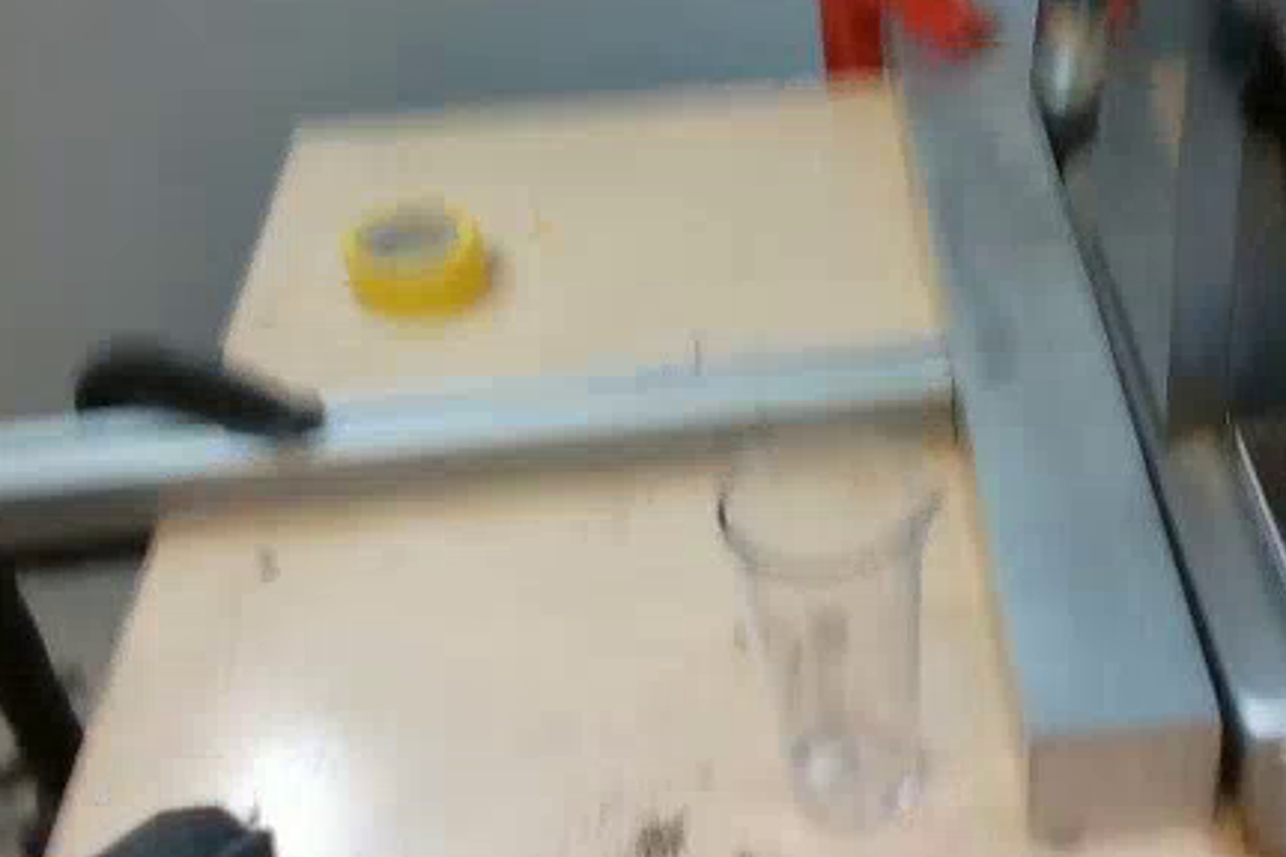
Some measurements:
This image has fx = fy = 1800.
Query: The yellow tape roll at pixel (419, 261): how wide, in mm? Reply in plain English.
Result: Edge to edge, the yellow tape roll at pixel (419, 261) spans 56 mm.
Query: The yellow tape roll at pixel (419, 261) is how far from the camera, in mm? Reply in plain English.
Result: The estimated depth of the yellow tape roll at pixel (419, 261) from the camera is 719 mm.
